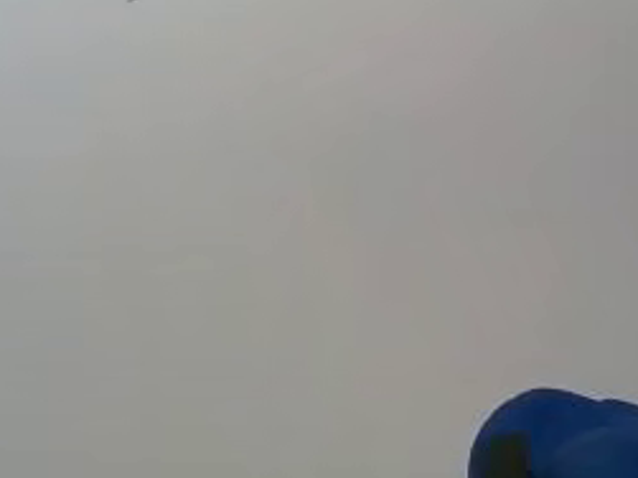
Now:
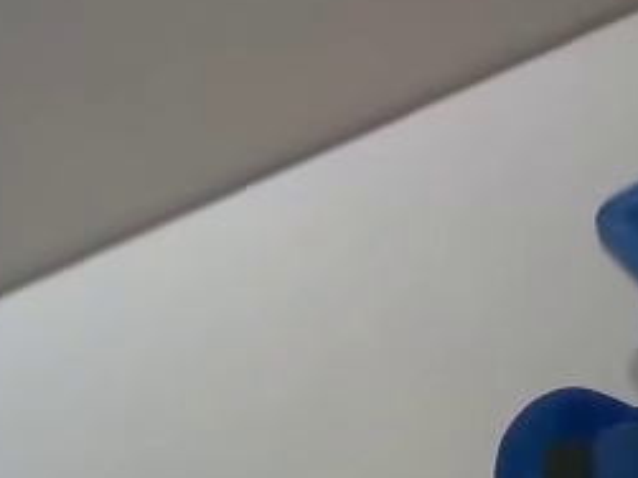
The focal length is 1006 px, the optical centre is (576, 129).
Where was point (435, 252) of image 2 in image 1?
out of view
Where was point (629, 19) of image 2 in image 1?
out of view
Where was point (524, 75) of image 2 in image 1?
out of view
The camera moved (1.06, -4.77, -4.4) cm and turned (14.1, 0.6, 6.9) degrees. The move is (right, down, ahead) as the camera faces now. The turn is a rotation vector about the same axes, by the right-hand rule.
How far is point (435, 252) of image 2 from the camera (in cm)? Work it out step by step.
Match in image 1: out of view, so can't triangulate
Depth ≈ 41.9 cm
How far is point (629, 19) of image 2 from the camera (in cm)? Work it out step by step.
Match in image 1: out of view, so can't triangulate
Depth ≈ 56.1 cm
